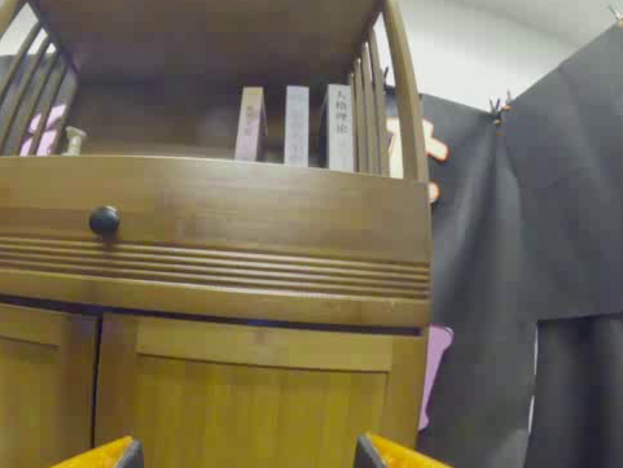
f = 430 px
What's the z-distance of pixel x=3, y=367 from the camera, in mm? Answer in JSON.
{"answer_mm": 261}
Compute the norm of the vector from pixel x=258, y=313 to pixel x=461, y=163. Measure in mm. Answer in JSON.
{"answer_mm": 1025}
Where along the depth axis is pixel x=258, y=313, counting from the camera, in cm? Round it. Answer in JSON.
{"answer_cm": 31}
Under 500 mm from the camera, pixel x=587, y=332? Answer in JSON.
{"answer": false}
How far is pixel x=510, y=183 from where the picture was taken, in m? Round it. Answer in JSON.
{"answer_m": 1.15}
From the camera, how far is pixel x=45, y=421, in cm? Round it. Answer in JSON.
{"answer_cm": 25}
